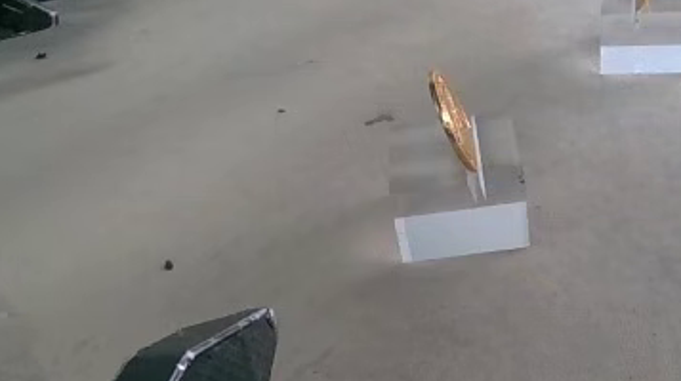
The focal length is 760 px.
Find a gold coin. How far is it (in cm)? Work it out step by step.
Location: (458, 124)
Endpoints: (431, 71), (478, 165)
Size in the image = √((478 - 431)² + (165 - 71)²) = 105 px
Real size ≈ 2.3 cm
Depth = focal length × real size / size in the image = 760 × 2.3 / 105 = 16.6 cm
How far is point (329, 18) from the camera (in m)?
0.277
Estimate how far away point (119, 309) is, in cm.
17.4
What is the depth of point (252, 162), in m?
0.212
